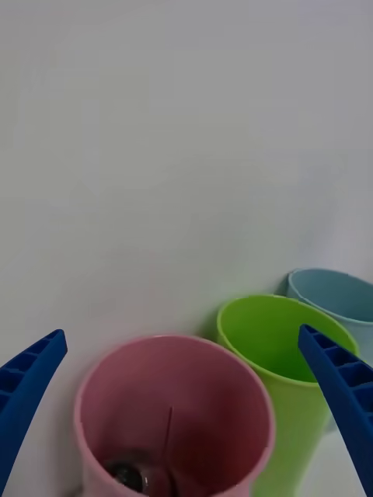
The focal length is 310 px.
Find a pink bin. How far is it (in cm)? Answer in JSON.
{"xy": [175, 415], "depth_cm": 35.4}
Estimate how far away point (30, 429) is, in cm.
29.4
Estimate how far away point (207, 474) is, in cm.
34.3
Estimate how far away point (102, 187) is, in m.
0.248
